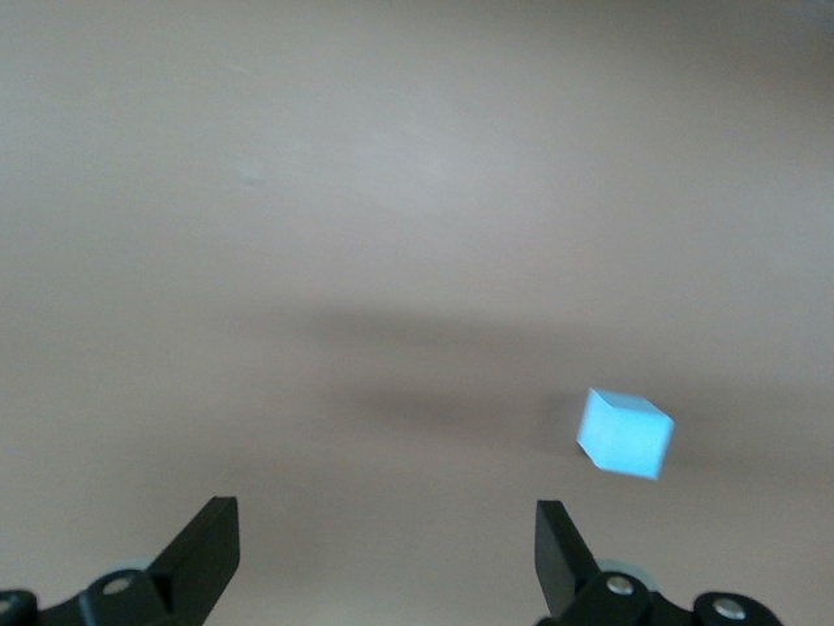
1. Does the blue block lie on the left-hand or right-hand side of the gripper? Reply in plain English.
Right, judging by the image.
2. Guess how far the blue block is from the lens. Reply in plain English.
It's about 472 millimeters away.
